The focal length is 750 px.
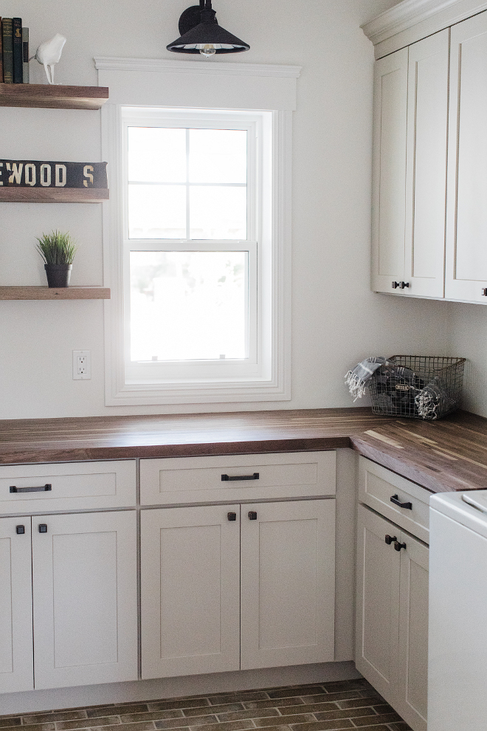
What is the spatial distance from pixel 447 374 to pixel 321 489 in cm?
72

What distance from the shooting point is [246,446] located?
2529 mm

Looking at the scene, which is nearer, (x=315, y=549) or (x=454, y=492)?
(x=454, y=492)

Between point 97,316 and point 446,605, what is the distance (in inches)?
68.0

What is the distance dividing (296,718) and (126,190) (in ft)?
6.83

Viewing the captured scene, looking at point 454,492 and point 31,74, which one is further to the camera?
point 31,74

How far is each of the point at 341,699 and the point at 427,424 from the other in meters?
1.04

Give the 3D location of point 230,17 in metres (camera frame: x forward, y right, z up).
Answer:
(2.91, -0.05, 1.36)

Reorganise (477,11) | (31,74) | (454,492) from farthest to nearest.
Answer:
(31,74) → (477,11) → (454,492)

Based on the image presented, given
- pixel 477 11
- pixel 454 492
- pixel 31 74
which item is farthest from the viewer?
pixel 31 74

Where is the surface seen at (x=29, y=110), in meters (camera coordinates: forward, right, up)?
(2.78, -0.80, 0.95)

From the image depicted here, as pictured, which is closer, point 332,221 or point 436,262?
point 436,262

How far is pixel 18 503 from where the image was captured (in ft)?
7.96

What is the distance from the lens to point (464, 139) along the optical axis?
2434 millimetres

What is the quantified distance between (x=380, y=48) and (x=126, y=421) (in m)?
1.79

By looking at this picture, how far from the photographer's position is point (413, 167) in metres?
2.74

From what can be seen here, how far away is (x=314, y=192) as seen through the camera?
10.0 ft

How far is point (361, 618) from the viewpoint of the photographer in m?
2.63

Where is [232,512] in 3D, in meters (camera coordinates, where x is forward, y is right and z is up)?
(2.56, -0.04, -0.50)

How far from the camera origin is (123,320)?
297 cm

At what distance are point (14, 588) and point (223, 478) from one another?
0.77m

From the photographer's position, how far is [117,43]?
9.27 feet

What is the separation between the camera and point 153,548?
8.26 ft
